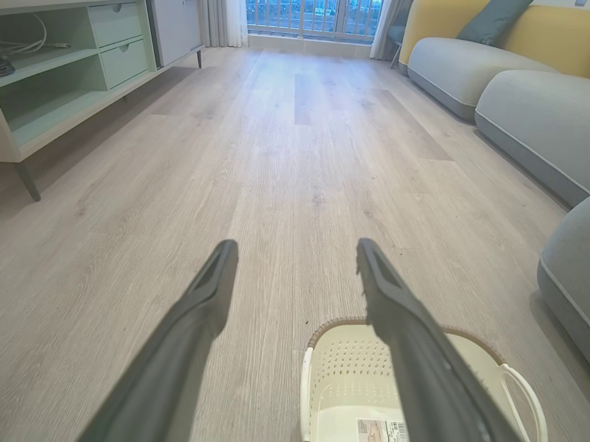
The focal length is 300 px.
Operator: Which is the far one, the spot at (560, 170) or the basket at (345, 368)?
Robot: spot at (560, 170)
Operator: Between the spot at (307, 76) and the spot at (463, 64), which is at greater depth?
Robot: spot at (307, 76)
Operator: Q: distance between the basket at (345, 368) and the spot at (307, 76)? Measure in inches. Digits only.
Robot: 99.9
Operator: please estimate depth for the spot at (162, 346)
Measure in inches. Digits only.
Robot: 2.6
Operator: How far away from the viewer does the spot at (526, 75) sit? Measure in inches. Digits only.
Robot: 53.3
